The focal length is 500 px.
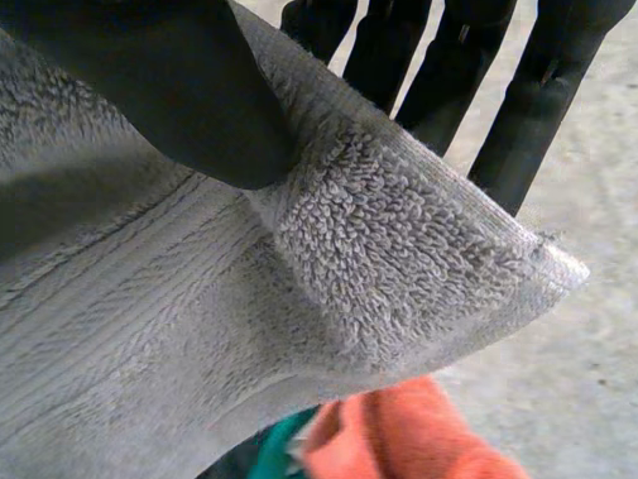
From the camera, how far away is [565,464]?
0.634 m

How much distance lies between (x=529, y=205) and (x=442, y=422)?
1.278 ft

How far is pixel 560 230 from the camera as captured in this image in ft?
1.842

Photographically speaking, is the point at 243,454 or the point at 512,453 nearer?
the point at 243,454

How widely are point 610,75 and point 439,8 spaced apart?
0.197m

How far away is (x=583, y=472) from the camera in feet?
2.061

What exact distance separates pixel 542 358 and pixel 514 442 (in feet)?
0.427

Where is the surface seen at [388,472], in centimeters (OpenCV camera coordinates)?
(3.5, 11.5, 24.9)

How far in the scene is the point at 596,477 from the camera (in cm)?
62.2

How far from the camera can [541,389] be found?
62.1 centimetres

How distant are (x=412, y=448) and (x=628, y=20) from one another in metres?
0.481

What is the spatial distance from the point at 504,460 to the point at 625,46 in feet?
1.512

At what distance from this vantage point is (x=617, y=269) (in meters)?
0.549

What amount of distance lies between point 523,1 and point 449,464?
0.483m

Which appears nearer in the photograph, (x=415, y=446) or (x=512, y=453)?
(x=415, y=446)

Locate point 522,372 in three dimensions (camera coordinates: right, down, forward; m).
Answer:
(0.256, 0.167, 0.624)

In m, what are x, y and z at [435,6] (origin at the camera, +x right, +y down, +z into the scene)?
(0.132, -0.264, 0.549)

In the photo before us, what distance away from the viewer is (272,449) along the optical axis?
293 mm

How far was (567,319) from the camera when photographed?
0.585 meters

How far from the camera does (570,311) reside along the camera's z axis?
1.907ft

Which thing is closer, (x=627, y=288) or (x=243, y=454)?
(x=243, y=454)
